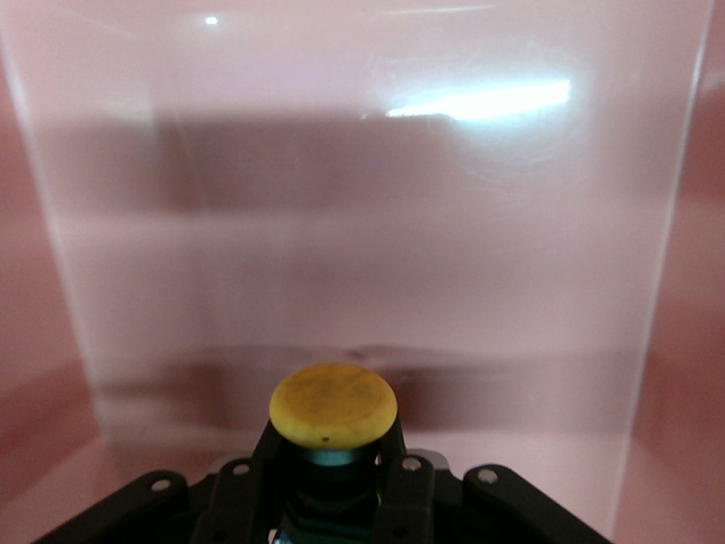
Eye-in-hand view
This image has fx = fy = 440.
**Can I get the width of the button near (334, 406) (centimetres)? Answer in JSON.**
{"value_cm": 4.0}

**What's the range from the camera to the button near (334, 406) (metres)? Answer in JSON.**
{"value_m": 0.134}

